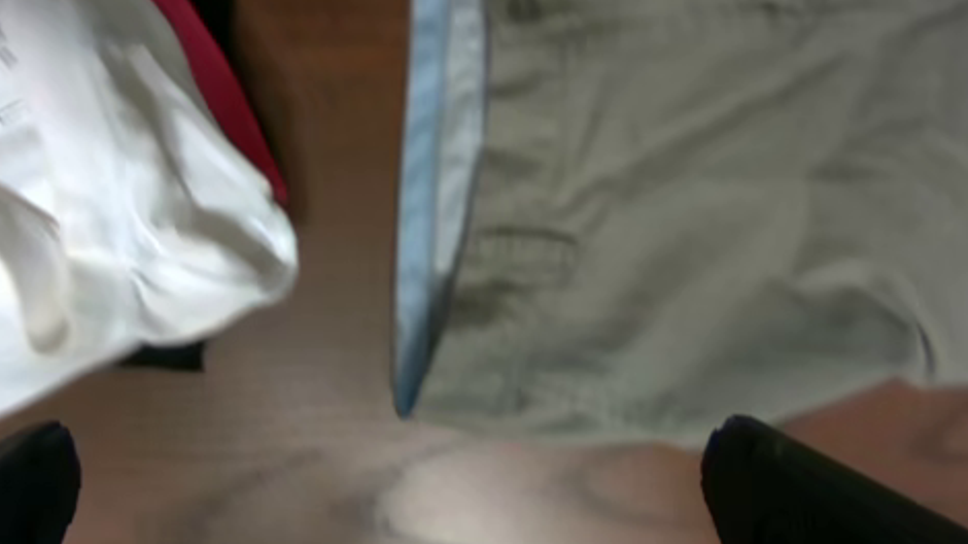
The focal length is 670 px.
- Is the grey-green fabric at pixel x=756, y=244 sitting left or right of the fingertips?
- Hmm, right.
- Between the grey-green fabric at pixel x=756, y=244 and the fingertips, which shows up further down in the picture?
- In the picture, the fingertips appear further down.
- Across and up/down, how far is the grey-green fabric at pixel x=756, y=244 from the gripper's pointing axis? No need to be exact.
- You'd move 19 centimetres to the right and 9 centimetres down.
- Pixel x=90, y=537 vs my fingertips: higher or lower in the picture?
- Pixel x=90, y=537 is lower in the picture.
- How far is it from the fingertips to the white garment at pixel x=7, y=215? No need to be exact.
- 16 centimetres in a straight line.
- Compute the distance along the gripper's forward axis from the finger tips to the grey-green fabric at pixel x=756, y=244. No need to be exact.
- About 23 centimetres.
